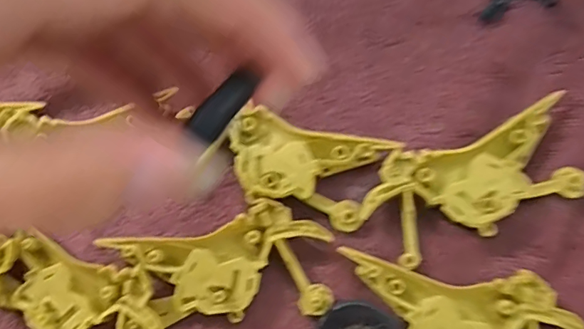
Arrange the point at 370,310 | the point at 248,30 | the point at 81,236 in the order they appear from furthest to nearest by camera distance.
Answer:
the point at 81,236
the point at 370,310
the point at 248,30

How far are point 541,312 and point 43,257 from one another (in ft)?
0.765

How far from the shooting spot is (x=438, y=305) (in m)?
0.211

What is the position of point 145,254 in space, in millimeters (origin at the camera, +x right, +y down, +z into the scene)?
(-69, 43, 224)

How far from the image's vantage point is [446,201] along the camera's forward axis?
8.58 inches

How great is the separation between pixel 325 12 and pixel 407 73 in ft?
0.182

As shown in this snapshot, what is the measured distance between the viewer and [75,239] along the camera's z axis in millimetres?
239

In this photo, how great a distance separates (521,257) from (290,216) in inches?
4.28

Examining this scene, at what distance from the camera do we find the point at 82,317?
21.8 centimetres

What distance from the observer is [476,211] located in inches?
8.50

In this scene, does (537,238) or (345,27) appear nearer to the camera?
(537,238)

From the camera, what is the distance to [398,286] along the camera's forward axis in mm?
212

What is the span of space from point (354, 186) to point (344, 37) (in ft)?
0.266

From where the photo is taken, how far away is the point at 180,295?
0.220 m

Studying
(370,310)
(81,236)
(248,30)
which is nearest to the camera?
(248,30)

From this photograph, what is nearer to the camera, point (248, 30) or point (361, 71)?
point (248, 30)

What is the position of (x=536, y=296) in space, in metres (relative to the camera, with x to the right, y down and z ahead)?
(0.107, 0.058, 0.207)

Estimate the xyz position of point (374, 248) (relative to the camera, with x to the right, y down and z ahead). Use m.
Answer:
(0.039, 0.040, 0.226)

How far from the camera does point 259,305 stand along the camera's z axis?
0.224 metres

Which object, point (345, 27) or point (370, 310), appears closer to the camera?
point (370, 310)

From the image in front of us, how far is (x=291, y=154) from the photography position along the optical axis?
0.231m

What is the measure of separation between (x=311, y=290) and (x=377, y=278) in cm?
3.1

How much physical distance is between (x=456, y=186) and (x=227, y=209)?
0.111 m
